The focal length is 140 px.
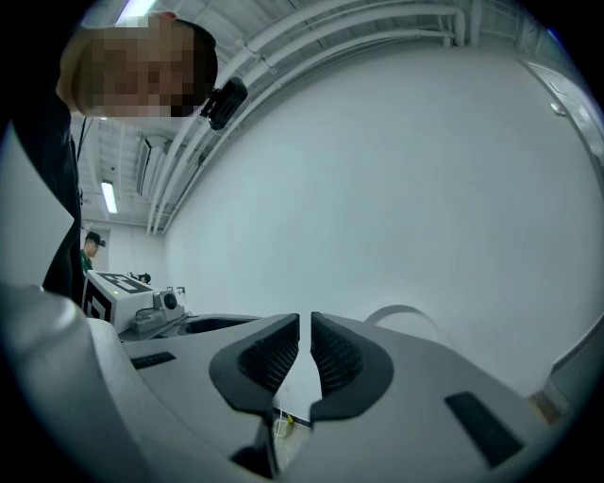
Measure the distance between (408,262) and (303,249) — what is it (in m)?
0.452

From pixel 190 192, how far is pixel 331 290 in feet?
8.349

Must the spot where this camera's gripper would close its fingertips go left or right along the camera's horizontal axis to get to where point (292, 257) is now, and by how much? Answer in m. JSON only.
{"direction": "left", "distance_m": 0.055}

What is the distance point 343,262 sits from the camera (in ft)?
1.886

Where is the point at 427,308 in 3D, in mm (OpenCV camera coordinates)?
(424, 224, 372)

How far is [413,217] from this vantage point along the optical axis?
0.444 m

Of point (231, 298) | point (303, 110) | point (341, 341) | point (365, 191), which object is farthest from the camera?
point (231, 298)

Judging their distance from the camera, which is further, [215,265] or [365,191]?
[215,265]

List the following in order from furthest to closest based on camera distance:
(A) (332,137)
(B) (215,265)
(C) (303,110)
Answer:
(B) (215,265)
(C) (303,110)
(A) (332,137)

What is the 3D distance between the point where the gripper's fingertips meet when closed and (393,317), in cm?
48.8

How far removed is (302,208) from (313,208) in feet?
0.217

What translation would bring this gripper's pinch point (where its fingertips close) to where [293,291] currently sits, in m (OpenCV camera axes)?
(-0.045, 0.192, 0.594)

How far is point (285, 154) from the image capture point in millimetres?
814

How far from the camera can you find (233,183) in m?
1.121

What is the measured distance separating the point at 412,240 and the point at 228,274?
1.190 metres

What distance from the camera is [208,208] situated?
4.550ft

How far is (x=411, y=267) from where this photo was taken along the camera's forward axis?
436 millimetres

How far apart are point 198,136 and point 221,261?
131.5 centimetres

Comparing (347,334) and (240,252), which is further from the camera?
(240,252)

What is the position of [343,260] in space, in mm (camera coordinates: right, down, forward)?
(165, 71, 576)

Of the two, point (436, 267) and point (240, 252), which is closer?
point (436, 267)

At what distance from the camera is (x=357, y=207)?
1.853 feet

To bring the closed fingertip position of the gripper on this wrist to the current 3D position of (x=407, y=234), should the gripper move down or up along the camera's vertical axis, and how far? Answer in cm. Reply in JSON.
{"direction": "up", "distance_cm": 8.7}

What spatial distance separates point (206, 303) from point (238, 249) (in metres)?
0.882

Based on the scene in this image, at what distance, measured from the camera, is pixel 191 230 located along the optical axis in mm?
1671

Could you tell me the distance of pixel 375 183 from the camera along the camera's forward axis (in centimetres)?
52.8

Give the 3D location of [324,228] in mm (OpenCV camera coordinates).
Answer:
(90, -68, 639)
